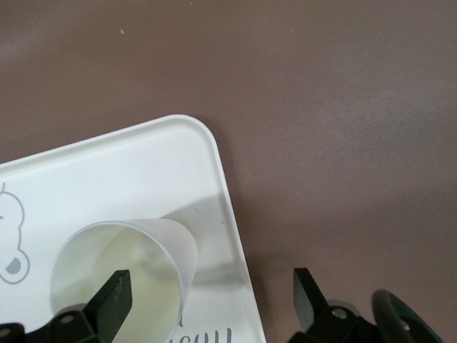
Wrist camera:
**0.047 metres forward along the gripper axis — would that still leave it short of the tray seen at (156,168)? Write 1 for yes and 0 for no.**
1

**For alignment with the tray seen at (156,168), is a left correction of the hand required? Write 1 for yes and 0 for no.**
1

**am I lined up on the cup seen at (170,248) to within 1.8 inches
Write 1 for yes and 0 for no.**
1

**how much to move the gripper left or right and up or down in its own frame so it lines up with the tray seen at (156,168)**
0.051 metres left, 0.055 metres up

